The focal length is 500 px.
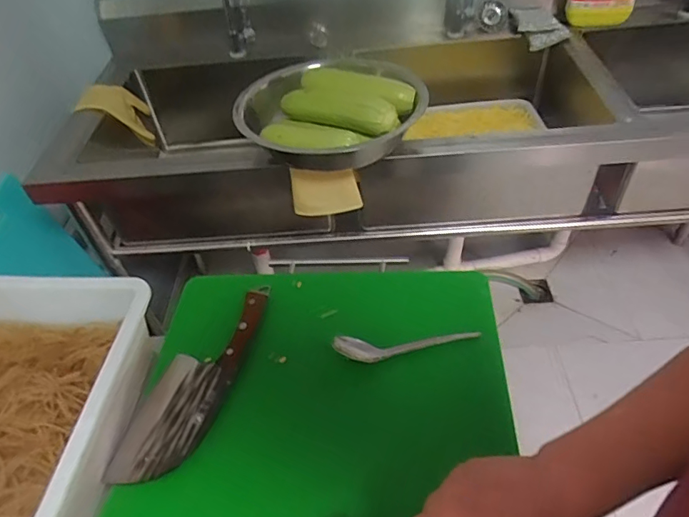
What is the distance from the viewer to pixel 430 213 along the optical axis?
3.614ft

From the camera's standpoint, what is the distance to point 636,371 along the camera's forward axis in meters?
1.516

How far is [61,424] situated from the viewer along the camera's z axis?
20.90 inches

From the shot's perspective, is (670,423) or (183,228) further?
(183,228)

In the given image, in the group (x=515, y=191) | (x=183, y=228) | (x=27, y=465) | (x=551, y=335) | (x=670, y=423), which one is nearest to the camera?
(x=670, y=423)

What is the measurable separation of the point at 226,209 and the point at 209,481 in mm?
772

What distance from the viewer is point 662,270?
1742mm

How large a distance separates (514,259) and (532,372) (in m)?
0.456

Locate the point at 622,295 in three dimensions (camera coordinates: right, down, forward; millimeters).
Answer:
(947, 125, 1702)

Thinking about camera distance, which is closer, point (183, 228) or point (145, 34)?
point (183, 228)

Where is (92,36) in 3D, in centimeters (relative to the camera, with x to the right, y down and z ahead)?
(-69.7, -61.5, 137.9)

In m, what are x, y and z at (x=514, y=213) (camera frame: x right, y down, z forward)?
(0.377, -0.101, 1.108)

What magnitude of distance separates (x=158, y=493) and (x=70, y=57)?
1.351 m

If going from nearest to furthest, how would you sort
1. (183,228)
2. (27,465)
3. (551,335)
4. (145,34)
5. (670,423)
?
1. (670,423)
2. (27,465)
3. (183,228)
4. (145,34)
5. (551,335)

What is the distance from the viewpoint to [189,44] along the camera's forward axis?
1381mm

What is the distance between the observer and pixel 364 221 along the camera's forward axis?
3.750 feet

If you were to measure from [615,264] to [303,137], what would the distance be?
141.7 centimetres

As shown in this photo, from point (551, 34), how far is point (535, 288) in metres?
0.857

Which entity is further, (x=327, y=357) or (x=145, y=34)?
(x=145, y=34)

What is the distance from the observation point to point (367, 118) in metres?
0.830

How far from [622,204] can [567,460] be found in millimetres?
914

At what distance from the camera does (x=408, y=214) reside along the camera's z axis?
110.8cm

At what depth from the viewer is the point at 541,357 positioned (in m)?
1.549
